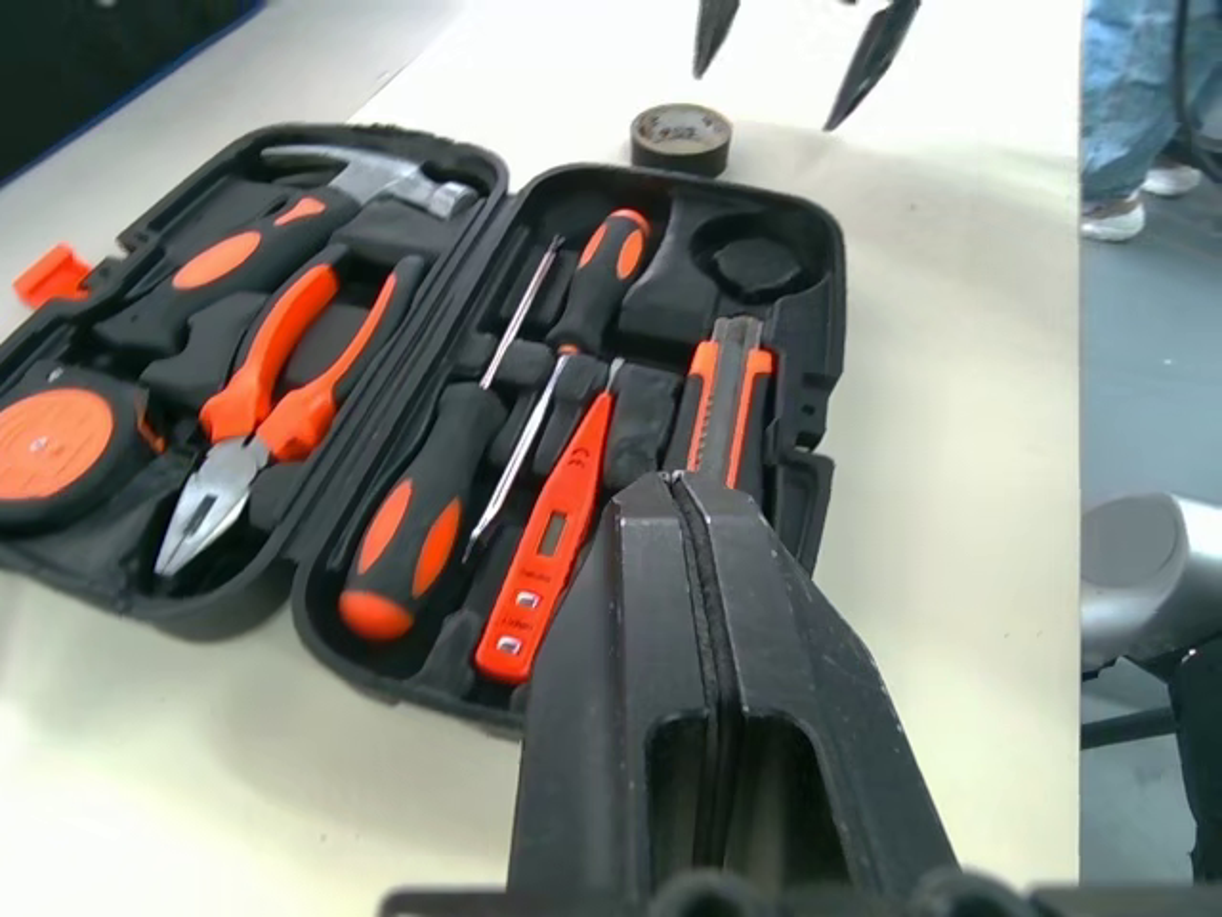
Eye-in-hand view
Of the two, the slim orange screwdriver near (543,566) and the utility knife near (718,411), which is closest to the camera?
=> the slim orange screwdriver
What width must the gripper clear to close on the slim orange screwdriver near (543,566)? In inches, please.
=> 0.7 inches
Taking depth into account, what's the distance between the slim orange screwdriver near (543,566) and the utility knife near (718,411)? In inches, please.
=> 3.3 inches
